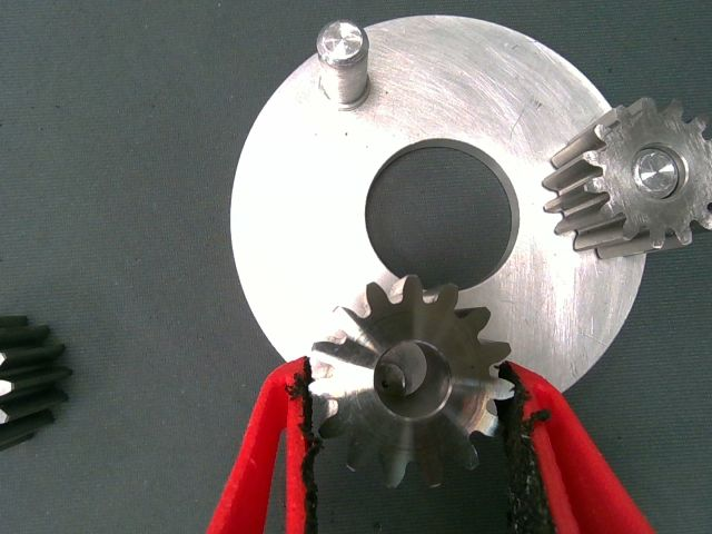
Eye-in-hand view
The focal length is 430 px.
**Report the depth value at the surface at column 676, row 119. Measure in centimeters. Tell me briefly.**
The distance between the lens and the surface at column 676, row 119 is 11.2 cm.

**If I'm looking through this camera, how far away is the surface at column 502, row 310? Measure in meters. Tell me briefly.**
The distance from the camera to the surface at column 502, row 310 is 0.135 m.

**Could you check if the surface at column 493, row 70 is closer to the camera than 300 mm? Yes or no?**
yes

